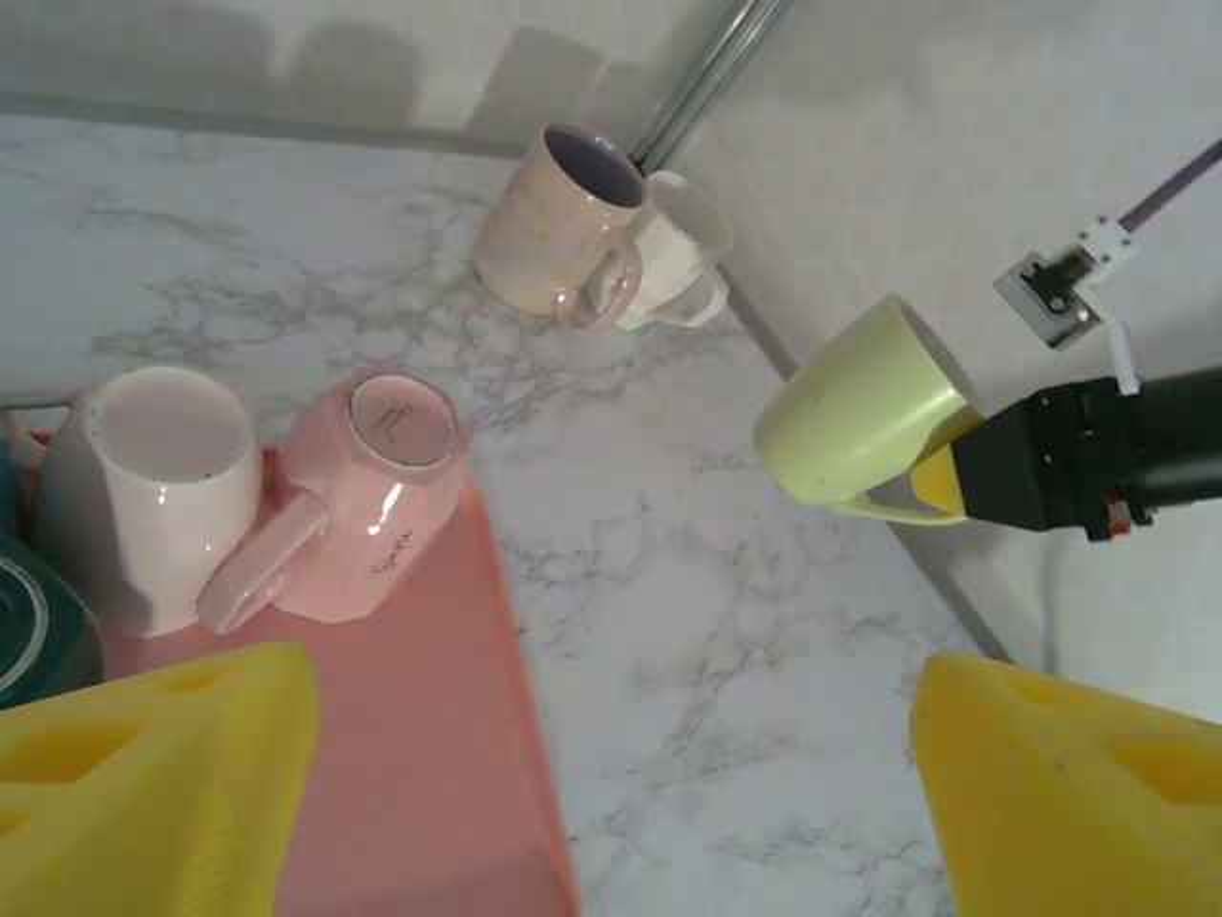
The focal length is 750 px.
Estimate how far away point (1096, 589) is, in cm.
66.5
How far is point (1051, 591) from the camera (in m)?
0.690
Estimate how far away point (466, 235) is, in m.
0.587
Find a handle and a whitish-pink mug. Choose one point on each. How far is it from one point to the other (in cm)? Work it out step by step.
Handle: pixel (249, 581), depth ≈ 28.8 cm
Whitish-pink mug: pixel (375, 459), depth ≈ 28.8 cm
Offset in the image plane ≈ 6.8 cm
Depth offset = 28.8 - 28.8 = 0.0 cm
Total distance = √(offset in the image plane² + depth offset²) = √(6.8² + 0.0²) = 6.8 cm
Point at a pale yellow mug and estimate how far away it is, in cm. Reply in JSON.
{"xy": [881, 400], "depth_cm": 36.2}
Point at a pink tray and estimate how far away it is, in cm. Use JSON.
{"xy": [430, 812], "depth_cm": 33.5}
